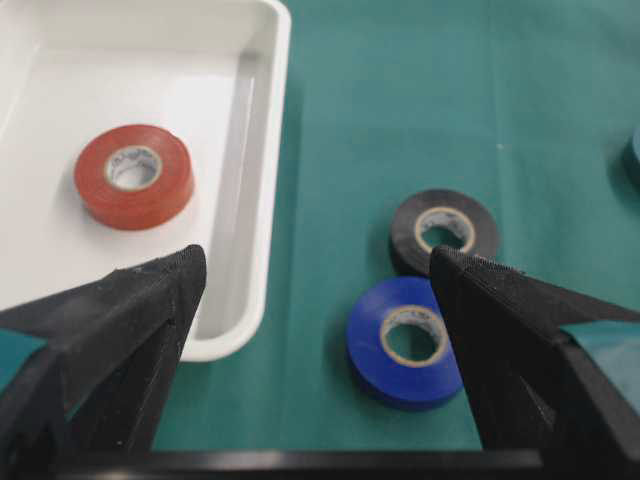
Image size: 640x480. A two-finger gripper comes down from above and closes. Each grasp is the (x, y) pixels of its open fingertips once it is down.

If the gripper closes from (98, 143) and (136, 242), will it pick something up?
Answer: Yes

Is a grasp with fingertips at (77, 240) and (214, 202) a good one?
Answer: No

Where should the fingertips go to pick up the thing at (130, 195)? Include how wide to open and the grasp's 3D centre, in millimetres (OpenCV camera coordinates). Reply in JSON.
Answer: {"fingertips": [[70, 202], [202, 163]], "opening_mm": 90, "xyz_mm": [-116, -36, 427]}

